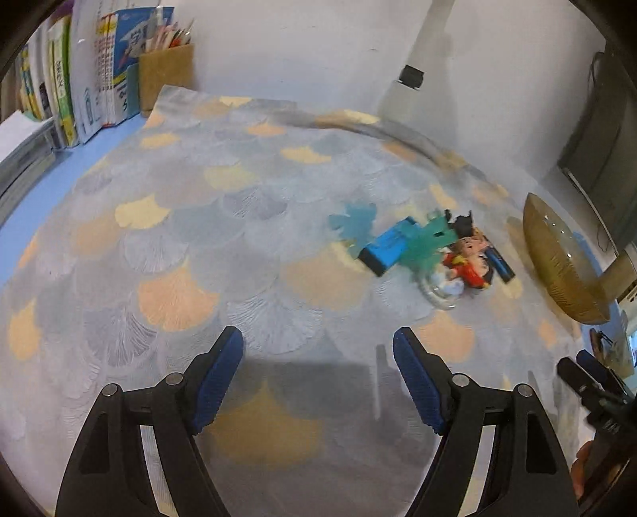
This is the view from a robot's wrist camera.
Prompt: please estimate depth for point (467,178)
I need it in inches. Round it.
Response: Roughly 14 in

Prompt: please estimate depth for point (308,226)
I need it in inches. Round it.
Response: Roughly 7 in

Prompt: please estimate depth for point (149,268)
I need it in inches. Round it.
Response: Roughly 5 in

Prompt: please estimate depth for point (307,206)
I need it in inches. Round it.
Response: Roughly 8 in

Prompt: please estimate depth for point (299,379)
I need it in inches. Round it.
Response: Roughly 5 in

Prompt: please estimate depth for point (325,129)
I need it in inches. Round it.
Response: Roughly 12 in

